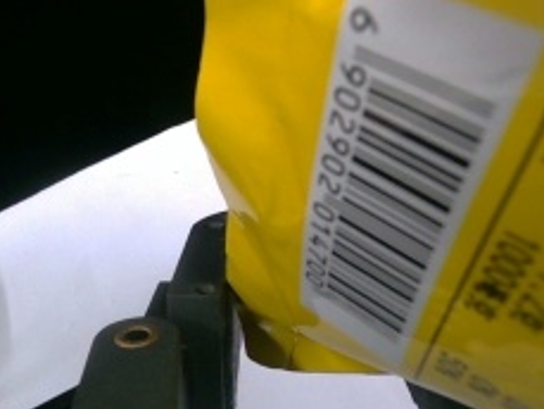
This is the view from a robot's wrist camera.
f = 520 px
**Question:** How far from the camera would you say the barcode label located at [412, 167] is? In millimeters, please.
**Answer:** 51 millimeters.

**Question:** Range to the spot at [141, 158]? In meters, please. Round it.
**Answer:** 0.39 meters.

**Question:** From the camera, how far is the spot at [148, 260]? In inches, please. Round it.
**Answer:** 12 inches.

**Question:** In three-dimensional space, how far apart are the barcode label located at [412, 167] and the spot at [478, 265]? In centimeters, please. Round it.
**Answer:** 1 centimeter.

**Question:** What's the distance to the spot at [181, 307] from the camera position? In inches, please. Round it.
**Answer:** 3 inches.

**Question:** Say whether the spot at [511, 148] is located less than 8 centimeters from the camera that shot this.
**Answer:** Yes.

